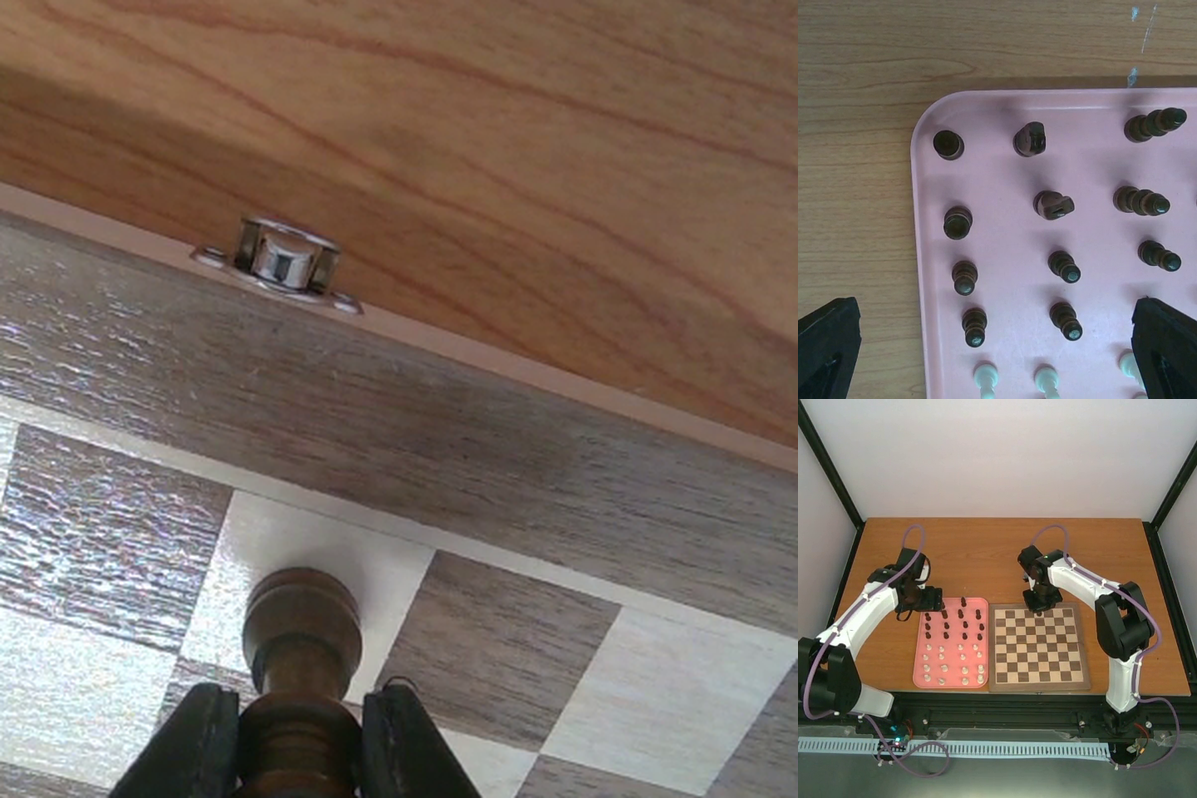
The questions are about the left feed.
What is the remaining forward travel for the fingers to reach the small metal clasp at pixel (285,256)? 3.9 centimeters
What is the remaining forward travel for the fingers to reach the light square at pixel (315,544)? 2.5 centimeters
